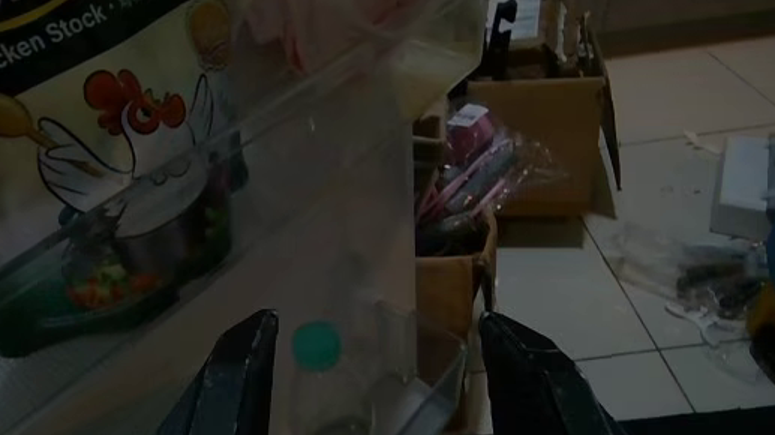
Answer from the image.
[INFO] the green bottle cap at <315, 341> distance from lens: 38.7 cm.
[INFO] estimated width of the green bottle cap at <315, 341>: 3.1 cm.
